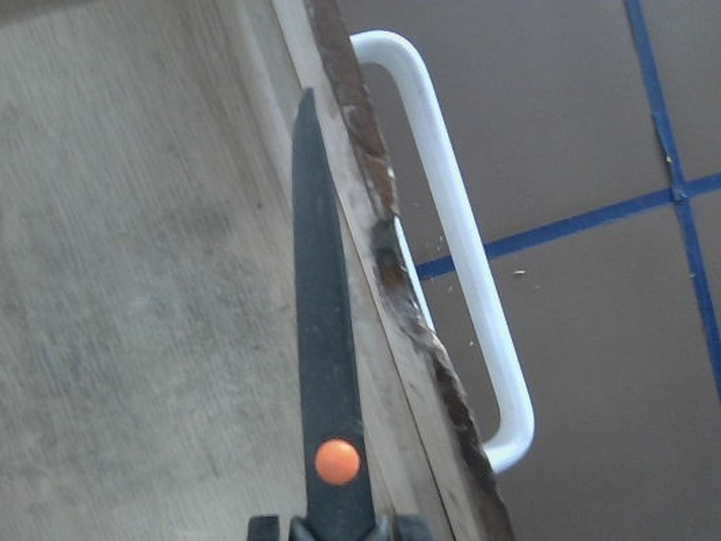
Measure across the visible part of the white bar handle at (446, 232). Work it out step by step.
Physical size ~ 16.3 cm
Endpoints: (381, 32), (521, 458)
Size in the image = sqrt((521 - 381)**2 + (458 - 32)**2) = 448 px
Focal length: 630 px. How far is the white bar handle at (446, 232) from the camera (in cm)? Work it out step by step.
Distance from the camera = focal length * physical size / size in the image = 630 * 16.3 / 448 = 22.9 cm
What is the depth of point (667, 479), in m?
0.407
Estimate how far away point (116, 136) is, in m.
0.240
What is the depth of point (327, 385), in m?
0.143
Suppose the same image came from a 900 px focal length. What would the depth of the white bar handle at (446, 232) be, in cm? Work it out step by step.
Distance from the camera = focal length * physical size / size in the image = 900 * 16.3 / 448 = 32.7 cm
